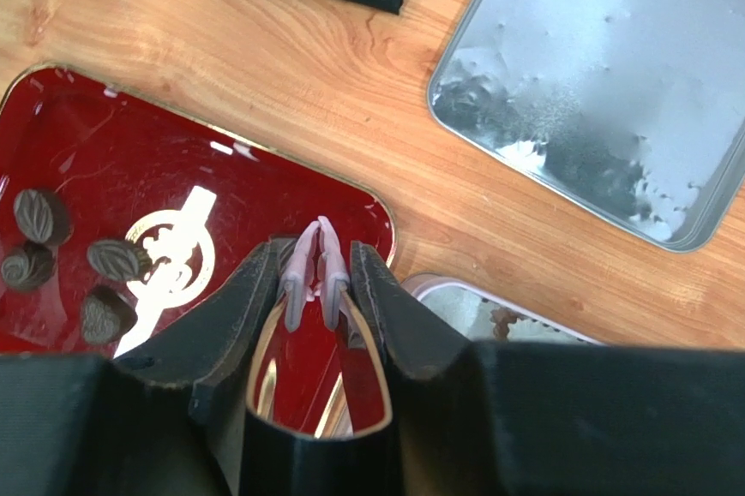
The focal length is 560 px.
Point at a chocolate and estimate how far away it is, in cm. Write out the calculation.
Position in the image: (41, 214)
Edge pixels: (42, 189), (42, 243)
Size in the image = 243 - 189 = 54 px
True size: about 3.1 cm
Depth = focal length * true size / size in the image = 560 * 3.1 / 54 = 32.1 cm
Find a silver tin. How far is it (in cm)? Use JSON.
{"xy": [639, 28], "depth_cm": 33.4}
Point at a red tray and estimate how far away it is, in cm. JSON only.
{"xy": [148, 171], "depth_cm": 32.9}
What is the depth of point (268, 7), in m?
0.338
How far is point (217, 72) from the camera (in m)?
0.335
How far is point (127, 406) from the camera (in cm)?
4.5
